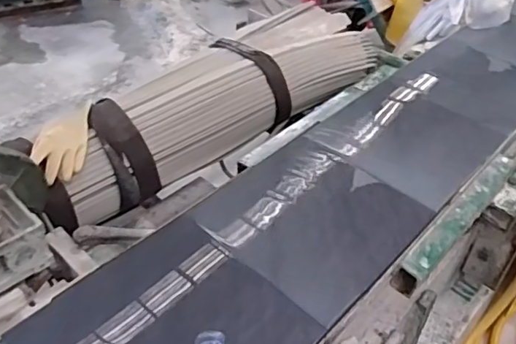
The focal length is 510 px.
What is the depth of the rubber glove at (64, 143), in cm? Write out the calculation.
Opposite edges: (90, 101), (48, 184)
True size ≈ 20.1 cm
Apparent size = √((90 − 48)² + (184 − 101)²) = 93 px
Depth = focal length × true size ÷ apparent size = 510 × 20.1 ÷ 93 = 110.2 cm
